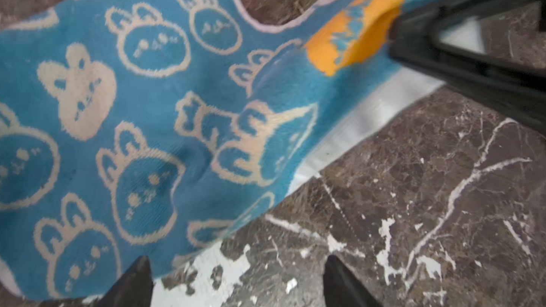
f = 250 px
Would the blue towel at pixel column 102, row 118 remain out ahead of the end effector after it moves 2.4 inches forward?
yep
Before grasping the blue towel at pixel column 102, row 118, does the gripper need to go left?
yep
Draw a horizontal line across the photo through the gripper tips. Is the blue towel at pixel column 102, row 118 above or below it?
above
